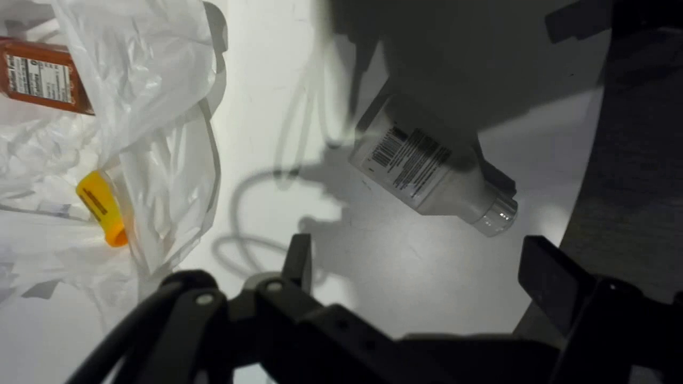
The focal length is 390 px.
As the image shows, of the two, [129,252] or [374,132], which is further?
[129,252]

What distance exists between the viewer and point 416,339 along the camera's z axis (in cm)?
9.8

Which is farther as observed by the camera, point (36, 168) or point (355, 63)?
point (36, 168)

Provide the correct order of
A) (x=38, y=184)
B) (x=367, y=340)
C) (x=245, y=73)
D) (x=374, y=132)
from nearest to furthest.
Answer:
(x=367, y=340) → (x=374, y=132) → (x=245, y=73) → (x=38, y=184)

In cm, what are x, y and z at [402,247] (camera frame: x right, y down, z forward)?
(4.9, 4.4, 31.9)

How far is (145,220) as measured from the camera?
0.309 meters

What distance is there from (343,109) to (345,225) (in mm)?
95

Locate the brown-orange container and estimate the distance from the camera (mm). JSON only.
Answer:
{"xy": [40, 80], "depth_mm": 289}

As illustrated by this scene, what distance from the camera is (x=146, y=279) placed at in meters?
0.358

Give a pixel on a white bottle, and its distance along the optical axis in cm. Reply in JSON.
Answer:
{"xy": [411, 159], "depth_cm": 24.2}

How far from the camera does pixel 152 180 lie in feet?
0.980

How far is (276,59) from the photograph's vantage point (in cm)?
29.2

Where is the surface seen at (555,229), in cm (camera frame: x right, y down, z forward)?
(15.6, 2.5, 28.7)

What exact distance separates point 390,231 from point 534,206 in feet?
0.355

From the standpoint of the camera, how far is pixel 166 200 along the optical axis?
31.3 centimetres

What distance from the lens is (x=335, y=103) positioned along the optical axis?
0.961 feet

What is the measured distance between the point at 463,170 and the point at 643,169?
0.864 m

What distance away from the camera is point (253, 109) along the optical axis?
30.9 cm

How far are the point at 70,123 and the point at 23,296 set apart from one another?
0.761ft
